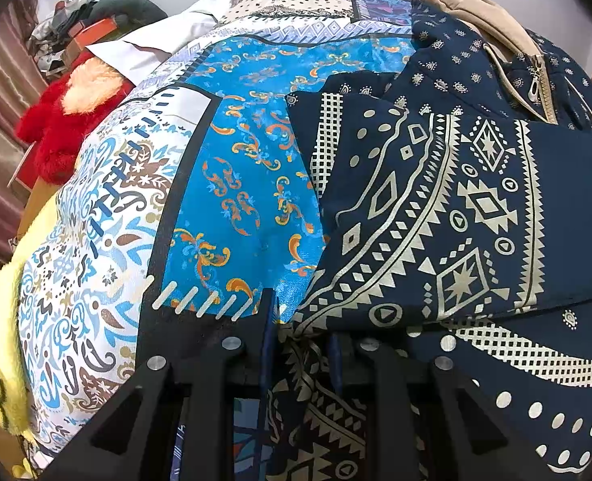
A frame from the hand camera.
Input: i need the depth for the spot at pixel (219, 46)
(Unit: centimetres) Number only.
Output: 17.9
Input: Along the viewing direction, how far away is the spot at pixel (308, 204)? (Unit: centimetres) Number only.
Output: 14.9
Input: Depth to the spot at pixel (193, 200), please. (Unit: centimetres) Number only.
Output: 10.9
